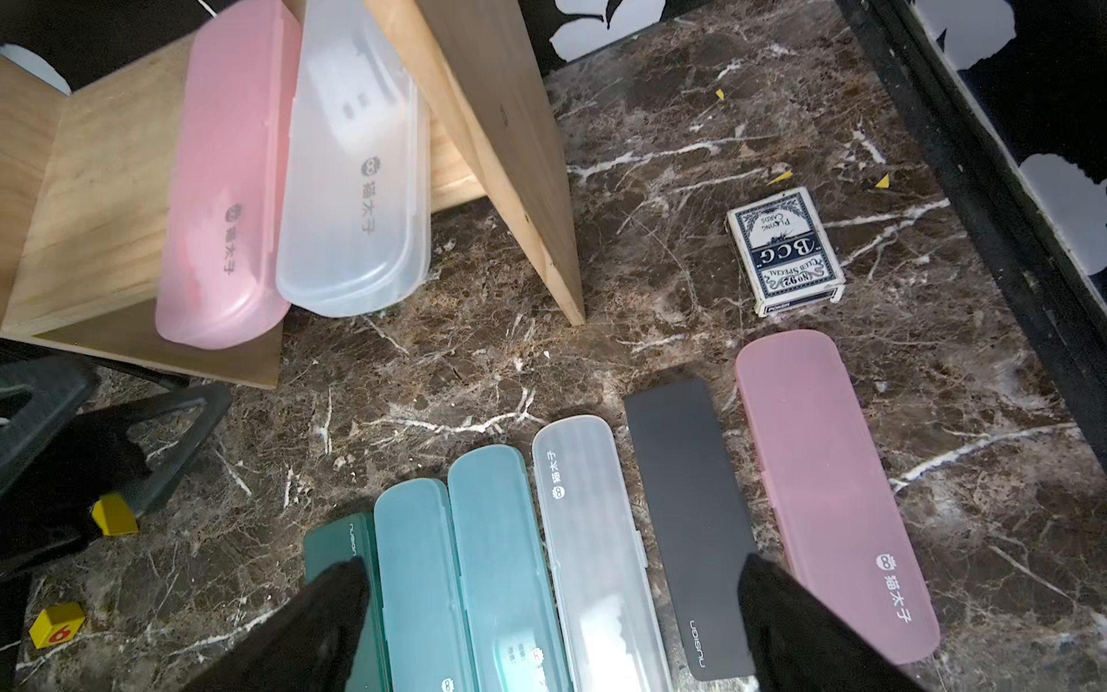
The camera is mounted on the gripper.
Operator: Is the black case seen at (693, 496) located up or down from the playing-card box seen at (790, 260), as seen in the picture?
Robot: down
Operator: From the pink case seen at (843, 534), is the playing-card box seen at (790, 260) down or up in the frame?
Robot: up
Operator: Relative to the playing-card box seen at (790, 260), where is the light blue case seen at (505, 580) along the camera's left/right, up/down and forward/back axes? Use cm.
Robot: left by 24.3 / down by 25.7 / forward by 0.9
